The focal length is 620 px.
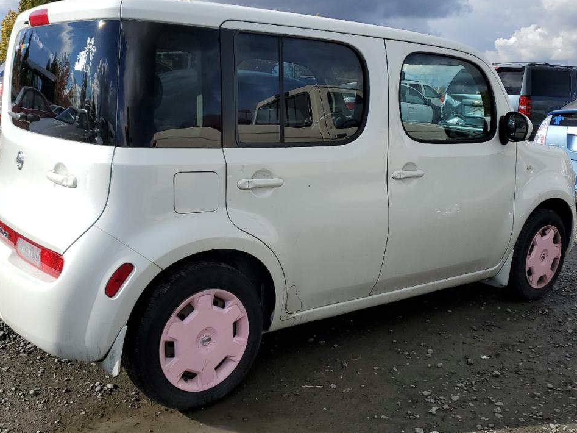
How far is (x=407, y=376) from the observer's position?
3.48 metres

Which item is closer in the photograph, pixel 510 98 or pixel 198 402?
pixel 198 402

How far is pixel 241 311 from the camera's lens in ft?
9.87

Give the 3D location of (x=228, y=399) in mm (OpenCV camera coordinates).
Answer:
(-305, 921, 3145)

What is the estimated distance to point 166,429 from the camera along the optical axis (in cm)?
286

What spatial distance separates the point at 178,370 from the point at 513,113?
267cm

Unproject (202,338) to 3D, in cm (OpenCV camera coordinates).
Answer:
(-40, 57, 291)

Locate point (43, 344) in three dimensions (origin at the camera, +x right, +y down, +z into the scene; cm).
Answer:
(-106, 55, 267)

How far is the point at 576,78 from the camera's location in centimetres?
1231

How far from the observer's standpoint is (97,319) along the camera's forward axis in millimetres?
2592

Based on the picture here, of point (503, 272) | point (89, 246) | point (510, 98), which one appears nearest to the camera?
point (89, 246)

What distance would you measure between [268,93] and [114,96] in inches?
30.5

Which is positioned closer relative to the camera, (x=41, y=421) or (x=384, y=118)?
(x=41, y=421)

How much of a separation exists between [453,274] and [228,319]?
1.76 m

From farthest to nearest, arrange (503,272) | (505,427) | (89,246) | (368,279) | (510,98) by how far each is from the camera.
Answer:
(510,98)
(503,272)
(368,279)
(505,427)
(89,246)

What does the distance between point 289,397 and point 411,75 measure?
192cm

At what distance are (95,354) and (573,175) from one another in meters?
3.75

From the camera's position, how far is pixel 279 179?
3.04 metres

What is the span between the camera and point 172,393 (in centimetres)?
288

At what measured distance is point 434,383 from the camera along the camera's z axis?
11.2 ft

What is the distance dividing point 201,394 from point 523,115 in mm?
2625

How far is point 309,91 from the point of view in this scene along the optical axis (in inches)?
126

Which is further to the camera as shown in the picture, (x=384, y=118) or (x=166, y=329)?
(x=384, y=118)
